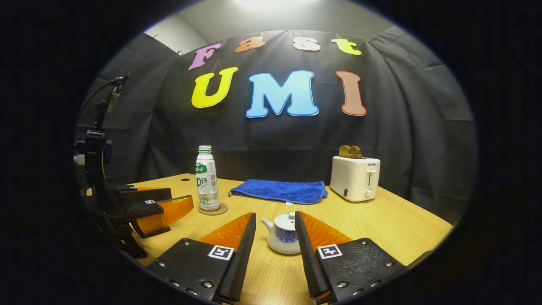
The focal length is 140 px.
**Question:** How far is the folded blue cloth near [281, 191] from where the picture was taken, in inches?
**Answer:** It's about 18.5 in away.

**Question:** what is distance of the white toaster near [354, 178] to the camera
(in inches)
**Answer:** The camera is 14.7 in from the white toaster near [354, 178].

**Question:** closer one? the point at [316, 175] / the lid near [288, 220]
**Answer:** That would be the lid near [288, 220].

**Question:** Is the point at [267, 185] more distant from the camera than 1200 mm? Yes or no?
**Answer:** No

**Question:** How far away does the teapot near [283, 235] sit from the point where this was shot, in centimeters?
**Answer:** 17.8 cm.

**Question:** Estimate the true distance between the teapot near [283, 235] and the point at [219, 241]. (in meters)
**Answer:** That's roughly 0.134 m.

